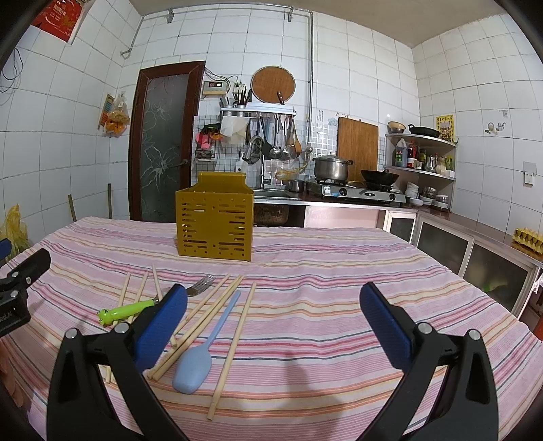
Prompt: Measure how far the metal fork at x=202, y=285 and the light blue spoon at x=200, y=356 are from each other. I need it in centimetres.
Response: 14.3 cm

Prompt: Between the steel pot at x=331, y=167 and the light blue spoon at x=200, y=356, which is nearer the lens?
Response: The light blue spoon

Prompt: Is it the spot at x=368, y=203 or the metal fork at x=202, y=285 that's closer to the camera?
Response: The metal fork at x=202, y=285

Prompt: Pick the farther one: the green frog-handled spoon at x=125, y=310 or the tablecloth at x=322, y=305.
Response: The tablecloth

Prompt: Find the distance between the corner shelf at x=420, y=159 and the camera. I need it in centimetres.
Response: 155.4 cm

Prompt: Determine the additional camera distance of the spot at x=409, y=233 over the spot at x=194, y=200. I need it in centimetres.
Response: 97.4 cm

